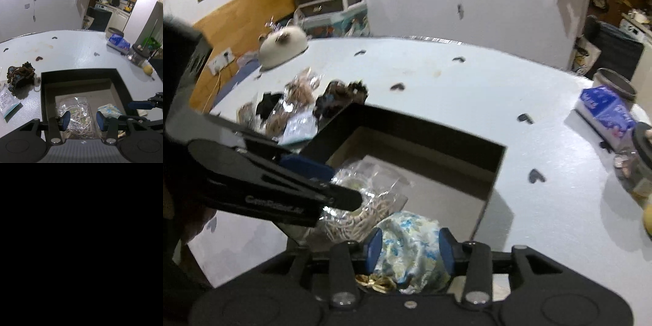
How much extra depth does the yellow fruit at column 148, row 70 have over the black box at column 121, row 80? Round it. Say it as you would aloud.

fifteen centimetres

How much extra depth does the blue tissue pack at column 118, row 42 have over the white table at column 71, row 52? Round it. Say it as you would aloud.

six centimetres

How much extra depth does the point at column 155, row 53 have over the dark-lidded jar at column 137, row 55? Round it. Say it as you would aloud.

seventy-nine centimetres

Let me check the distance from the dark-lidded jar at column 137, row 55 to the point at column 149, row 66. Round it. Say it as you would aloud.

nine centimetres

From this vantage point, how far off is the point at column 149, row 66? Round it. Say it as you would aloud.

thirty-eight centimetres

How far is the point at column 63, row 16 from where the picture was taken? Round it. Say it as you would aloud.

ninety centimetres

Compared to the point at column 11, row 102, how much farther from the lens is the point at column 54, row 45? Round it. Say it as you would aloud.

eighteen centimetres

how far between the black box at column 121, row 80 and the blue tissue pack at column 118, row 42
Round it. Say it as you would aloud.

thirty centimetres

